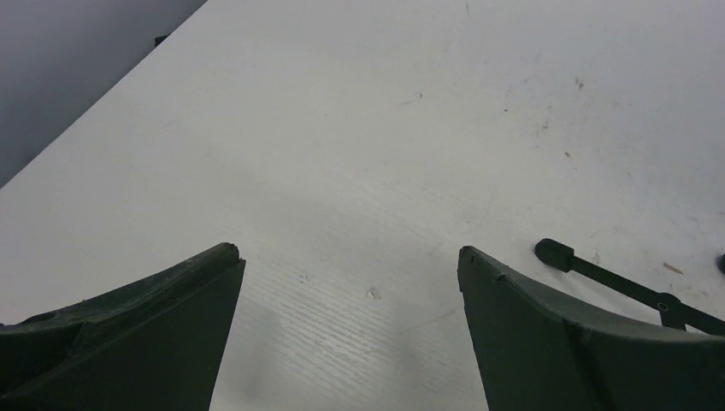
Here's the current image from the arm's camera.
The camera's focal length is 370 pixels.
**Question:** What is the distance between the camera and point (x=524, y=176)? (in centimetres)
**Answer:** approximately 25.5 centimetres

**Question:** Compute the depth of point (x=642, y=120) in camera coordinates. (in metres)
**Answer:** approximately 0.288 metres

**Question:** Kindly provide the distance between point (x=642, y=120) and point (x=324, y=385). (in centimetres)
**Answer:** approximately 30.6 centimetres

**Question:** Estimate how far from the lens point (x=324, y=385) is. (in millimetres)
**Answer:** approximately 189 millimetres

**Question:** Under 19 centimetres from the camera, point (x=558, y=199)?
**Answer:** no

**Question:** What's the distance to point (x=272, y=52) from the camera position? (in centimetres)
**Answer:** approximately 28.5 centimetres

